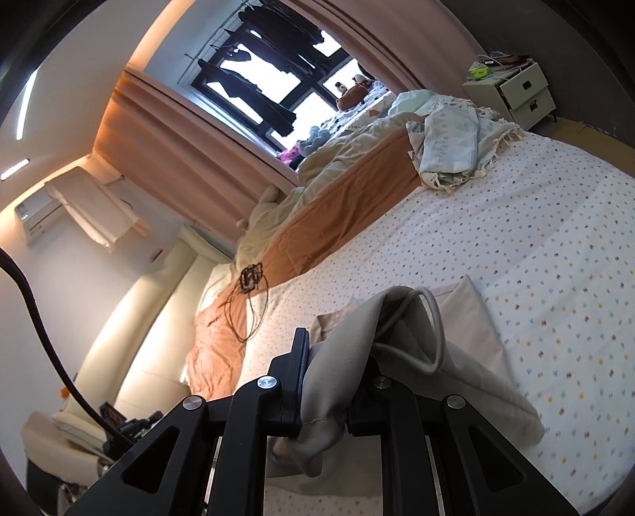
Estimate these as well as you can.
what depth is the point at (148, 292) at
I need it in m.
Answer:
1.304 meters
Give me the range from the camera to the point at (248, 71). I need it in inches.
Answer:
63.2 inches
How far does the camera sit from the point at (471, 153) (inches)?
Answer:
19.4 inches
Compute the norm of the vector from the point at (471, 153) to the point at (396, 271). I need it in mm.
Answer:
382 millimeters
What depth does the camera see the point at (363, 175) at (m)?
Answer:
0.807 meters
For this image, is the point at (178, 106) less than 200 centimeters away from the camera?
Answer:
Yes
